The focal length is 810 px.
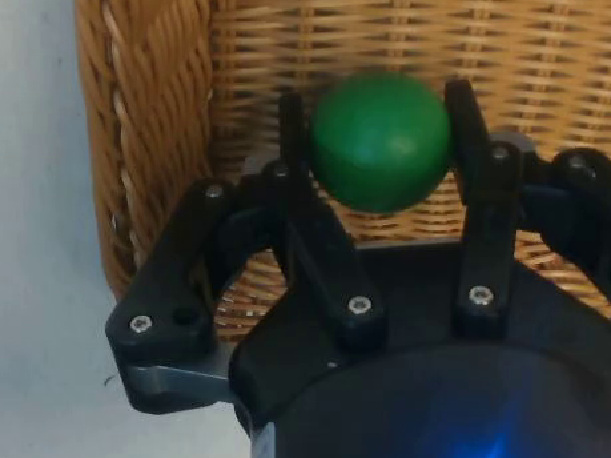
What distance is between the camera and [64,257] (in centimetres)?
33.7

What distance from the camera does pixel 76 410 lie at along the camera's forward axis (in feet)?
1.325

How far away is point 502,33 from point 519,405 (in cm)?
18.3

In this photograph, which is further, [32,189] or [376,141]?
[32,189]

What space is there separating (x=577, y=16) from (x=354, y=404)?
0.194m

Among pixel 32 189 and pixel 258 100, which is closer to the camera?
pixel 258 100

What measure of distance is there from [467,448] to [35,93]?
0.750 ft

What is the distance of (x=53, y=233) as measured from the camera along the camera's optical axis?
0.328 metres

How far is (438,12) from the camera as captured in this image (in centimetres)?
26.1

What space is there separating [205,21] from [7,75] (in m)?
0.079

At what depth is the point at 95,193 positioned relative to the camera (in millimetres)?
238

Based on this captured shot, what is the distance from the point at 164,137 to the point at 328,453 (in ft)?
0.515

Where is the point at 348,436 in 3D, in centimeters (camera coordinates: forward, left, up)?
(11.1, -0.6, -2.8)

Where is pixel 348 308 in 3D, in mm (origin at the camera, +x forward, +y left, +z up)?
(132, -7, -13)

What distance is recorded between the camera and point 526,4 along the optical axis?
0.263 metres

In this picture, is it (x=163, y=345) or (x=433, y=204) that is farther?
(x=433, y=204)

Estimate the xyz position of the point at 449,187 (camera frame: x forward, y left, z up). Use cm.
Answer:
(30.7, -5.4, 1.6)

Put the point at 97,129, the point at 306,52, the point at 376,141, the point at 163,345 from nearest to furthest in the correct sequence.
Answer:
the point at 163,345 < the point at 376,141 < the point at 97,129 < the point at 306,52

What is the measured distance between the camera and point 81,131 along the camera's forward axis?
0.298m

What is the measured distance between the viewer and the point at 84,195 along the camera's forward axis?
31.6 cm

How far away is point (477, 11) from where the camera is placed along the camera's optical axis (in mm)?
262

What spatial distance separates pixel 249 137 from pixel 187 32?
5.2 centimetres

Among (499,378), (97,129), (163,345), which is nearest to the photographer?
(499,378)
